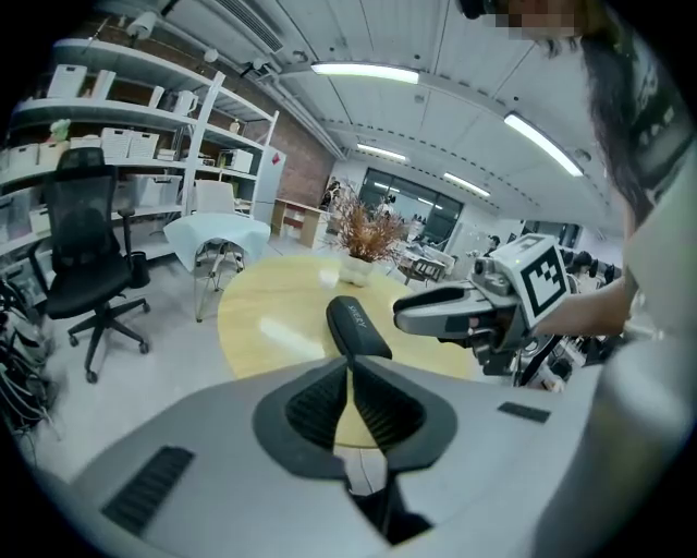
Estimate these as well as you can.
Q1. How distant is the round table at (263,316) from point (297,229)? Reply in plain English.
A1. That's roughly 3.50 m.

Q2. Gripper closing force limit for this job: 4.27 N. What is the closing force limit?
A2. The gripper's closing force limit is 4.27 N.

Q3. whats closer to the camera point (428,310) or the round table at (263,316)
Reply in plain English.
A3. Point (428,310) is closer.

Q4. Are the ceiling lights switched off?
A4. No, they're on

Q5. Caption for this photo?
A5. Grippers over a wooden table in a workshop

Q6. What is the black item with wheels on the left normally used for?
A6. Sitting at a desk

